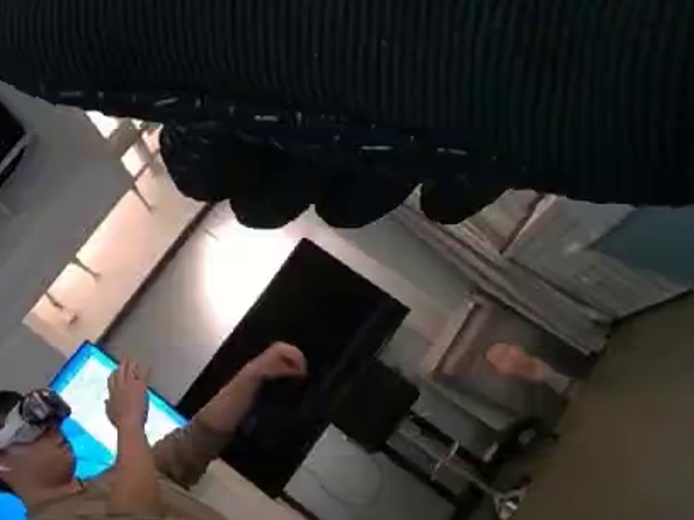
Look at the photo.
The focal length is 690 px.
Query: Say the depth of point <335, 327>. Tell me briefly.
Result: Point <335, 327> sits about 3.55 m away.
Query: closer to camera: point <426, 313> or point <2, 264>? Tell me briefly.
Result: Going with point <2, 264>.
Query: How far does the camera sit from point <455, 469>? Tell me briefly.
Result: Somewhere near 3.51 m.
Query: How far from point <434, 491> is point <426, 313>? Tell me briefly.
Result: My estimate is 0.94 m.
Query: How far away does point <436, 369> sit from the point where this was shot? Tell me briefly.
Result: About 3.63 m.
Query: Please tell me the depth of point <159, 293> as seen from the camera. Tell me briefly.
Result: That's 3.77 m.
